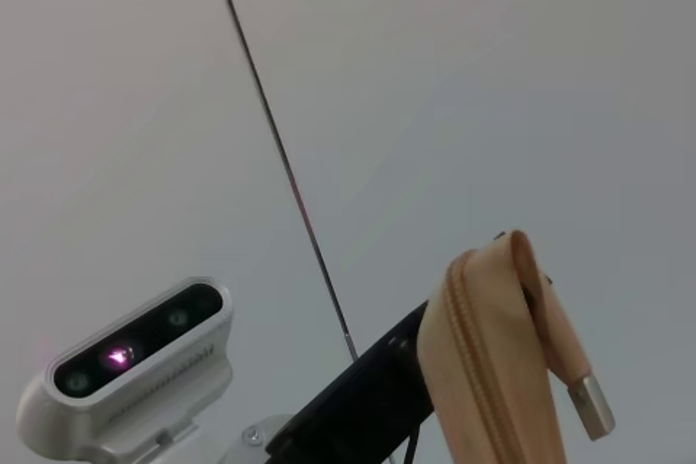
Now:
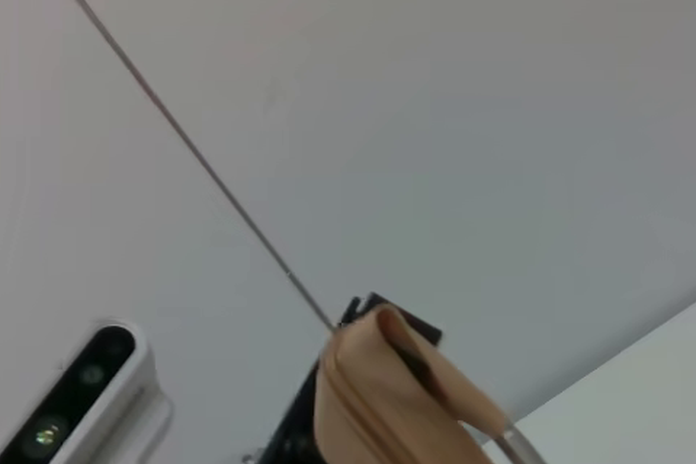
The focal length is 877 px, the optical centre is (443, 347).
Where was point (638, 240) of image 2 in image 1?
[676, 397]
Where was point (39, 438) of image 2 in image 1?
[114, 354]
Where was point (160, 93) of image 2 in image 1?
[281, 147]
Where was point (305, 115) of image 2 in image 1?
[402, 199]
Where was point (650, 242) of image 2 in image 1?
[687, 402]
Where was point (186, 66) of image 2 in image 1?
[311, 129]
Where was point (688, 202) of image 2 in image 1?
out of view
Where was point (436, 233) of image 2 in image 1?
hidden
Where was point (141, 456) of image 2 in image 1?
[193, 405]
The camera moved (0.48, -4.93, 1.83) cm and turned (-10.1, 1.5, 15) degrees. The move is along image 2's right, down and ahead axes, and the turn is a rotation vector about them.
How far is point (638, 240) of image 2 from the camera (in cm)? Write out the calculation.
Same point in image 1: (676, 397)
Lens distortion: small
With the camera's turn undone = (676, 397) rotated by (10.1, -1.5, -15) degrees = (639, 184)
Disparity in y = 184 - 240 = -56 px
Pixels from centre = 184 - 347 = -163 px
Depth = (focal length * move down - pixels from centre * move ahead) / disparity = (877 * (-4.93) - (-163) * 1.83) / (-56) = (-4323.61 - (-298.29)) / (-56) = -4025.32 / (-56) = 71.9 cm
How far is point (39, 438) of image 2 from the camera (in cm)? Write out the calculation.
Same point in image 1: (114, 354)
Lens distortion: small
With the camera's turn undone = (114, 354) rotated by (10.1, -1.5, -15) degrees = (79, 289)
Disparity in y = 289 - 438 = -149 px
Pixels from centre = 289 - 347 = -58 px
Depth = (focal length * move down - pixels from centre * move ahead) / disparity = (877 * (-4.93) - (-58) * 1.83) / (-149) = (-4323.61 - (-106.14)) / (-149) = -4217.47 / (-149) = 28.3 cm
